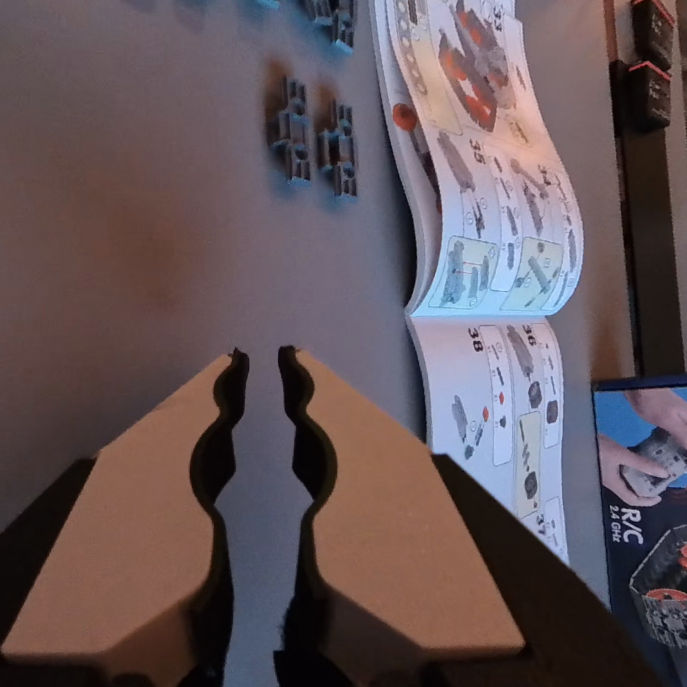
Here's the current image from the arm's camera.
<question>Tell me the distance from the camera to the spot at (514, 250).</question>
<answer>About 10.3 inches</answer>
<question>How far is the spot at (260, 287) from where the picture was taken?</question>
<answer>About 7.2 inches</answer>
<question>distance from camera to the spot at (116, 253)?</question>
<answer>About 5.8 inches</answer>
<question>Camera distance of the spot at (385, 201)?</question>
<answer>About 9.3 inches</answer>
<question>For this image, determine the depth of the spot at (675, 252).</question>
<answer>About 20.3 inches</answer>
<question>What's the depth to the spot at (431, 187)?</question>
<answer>About 9.6 inches</answer>
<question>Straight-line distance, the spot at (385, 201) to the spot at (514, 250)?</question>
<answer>About 2.7 inches</answer>
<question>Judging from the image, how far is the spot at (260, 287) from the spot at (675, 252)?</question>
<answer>About 18.2 inches</answer>
